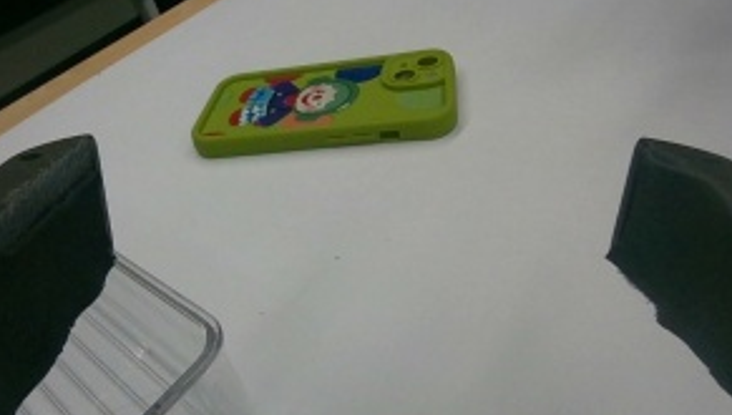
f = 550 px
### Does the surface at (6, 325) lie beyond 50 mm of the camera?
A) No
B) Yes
B

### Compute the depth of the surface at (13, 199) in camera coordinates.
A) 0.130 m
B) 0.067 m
B

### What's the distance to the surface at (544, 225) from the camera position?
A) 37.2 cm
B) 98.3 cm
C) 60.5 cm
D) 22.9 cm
D

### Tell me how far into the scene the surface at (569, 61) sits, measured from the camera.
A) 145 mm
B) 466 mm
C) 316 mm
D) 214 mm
C

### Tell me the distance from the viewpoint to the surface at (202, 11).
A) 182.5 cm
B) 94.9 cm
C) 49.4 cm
C

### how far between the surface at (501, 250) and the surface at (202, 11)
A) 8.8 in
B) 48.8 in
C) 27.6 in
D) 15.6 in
D

